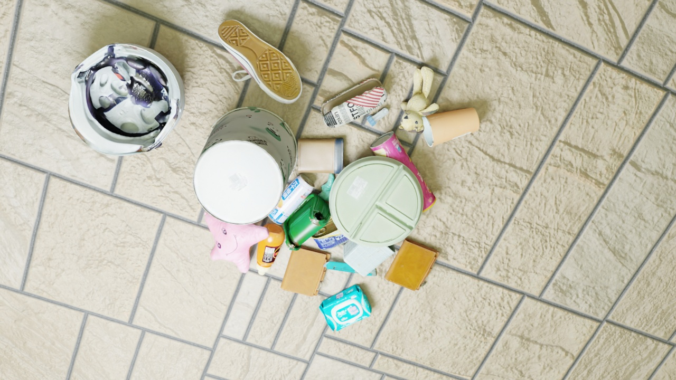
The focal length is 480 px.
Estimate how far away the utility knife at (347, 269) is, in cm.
131.2
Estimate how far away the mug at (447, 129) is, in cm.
117.0
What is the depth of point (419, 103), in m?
1.101
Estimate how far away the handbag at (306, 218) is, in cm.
121.1
